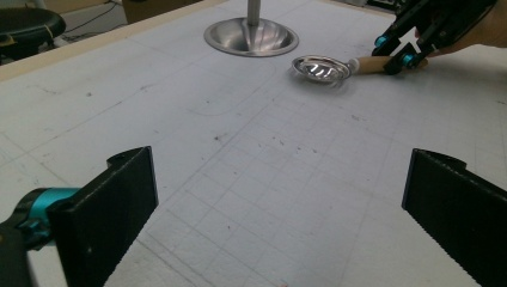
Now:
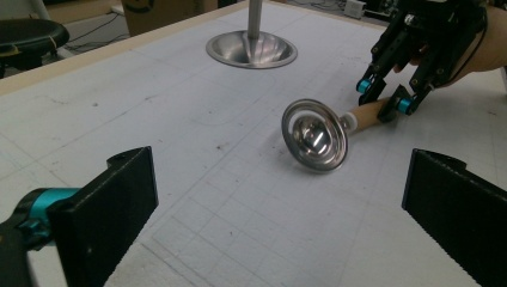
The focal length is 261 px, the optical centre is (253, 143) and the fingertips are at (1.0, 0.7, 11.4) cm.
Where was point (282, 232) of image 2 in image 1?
[282, 226]
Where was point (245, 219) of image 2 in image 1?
[244, 212]
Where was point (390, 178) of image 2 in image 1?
[394, 170]
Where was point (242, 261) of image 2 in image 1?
[240, 256]
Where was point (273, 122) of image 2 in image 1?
[273, 112]
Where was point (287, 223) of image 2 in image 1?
[287, 217]
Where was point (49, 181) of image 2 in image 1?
[40, 173]
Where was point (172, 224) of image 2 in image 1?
[168, 218]
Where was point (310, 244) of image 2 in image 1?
[311, 238]
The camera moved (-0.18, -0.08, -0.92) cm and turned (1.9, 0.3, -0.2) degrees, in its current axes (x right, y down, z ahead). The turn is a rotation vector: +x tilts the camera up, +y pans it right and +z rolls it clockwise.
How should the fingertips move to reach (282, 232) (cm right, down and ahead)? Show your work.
Same point in image 1: (282, 226)
Lens distortion: small
With the camera's turn undone = (282, 226) rotated by (-1.9, -0.3, 0.2) degrees = (281, 236)
Disparity in y = 236 - 232 = 4 px, too small to triangulate
Depth by eye ≈ 18.5 cm
Right of the camera = (x - centre x) × depth / focal length = (282 - 253) × 18.5 / 261 = 2.1 cm
Down from the camera = (y - centre y) × depth / focal length = (232 - 143) × 18.5 / 261 = 6.3 cm
From the fingertips = (right, down, depth) - fingertips = (2.1, 6.3, 18.5) - (1.0, 0.7, 11.4) = (1.1, 5.6, 7.1) cm
Is that point where the fingertips would close? no
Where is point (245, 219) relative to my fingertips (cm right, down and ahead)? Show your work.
Same point in image 1: (244, 212)
Lens distortion: small
With the camera's turn undone = (244, 212) rotated by (-1.9, -0.3, 0.2) degrees = (242, 221)
Disparity in x = 242 - 245 = -3 px, too small to triangulate
Depth by eye ≈ 19.0 cm
Right of the camera = (x - centre x) × depth / focal length = (245 - 253) × 19.0 / 261 = -0.6 cm
Down from the camera = (y - centre y) × depth / focal length = (219 - 143) × 19.0 / 261 = 5.5 cm
From the fingertips = (right, down, depth) - fingertips = (-0.6, 5.5, 19.0) - (1.0, 0.7, 11.4) = (-1.6, 4.8, 7.6) cm
Is that point where the fingertips would close? no
